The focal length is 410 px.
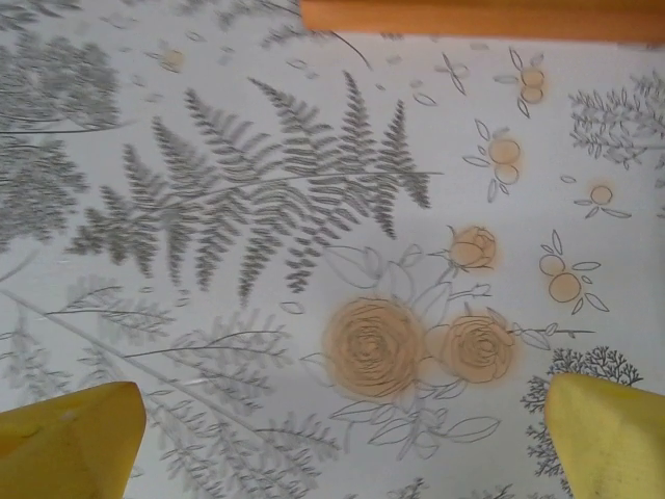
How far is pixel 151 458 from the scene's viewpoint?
0.523ft

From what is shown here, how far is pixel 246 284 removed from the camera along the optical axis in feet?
0.554

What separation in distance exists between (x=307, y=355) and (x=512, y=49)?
6.34 inches

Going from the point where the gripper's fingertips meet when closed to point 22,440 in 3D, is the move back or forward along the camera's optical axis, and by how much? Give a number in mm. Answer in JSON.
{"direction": "back", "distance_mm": 23}

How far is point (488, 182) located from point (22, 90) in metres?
0.220

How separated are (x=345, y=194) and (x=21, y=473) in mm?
136

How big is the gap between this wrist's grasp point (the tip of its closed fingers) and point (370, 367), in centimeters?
6.9

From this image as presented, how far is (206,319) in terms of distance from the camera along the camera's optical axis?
0.167 m

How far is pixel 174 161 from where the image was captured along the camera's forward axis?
18.0cm

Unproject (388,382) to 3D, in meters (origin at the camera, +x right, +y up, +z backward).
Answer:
(0.020, -0.052, -0.159)

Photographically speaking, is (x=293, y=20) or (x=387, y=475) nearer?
(x=387, y=475)

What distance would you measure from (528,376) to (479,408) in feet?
0.074

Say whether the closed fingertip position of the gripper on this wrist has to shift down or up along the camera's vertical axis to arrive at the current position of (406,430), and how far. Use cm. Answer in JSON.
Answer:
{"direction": "down", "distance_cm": 3.5}

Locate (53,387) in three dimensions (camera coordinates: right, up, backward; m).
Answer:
(-0.117, -0.057, -0.166)

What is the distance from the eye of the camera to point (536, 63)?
0.583 ft

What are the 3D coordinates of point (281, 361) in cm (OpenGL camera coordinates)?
(-2.2, -4.5, -16.3)

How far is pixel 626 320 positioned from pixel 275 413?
143 millimetres

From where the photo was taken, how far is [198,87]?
0.185 meters

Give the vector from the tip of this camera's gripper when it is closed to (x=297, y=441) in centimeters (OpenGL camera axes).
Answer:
(-1.7, -4.0, -6.4)

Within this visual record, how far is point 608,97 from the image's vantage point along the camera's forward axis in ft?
0.568

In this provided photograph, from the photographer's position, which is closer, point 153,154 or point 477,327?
point 477,327

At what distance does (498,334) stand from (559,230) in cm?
5.0

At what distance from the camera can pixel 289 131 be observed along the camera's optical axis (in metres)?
0.179

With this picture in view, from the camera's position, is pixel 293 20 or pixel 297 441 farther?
pixel 293 20

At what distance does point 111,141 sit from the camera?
0.183 meters
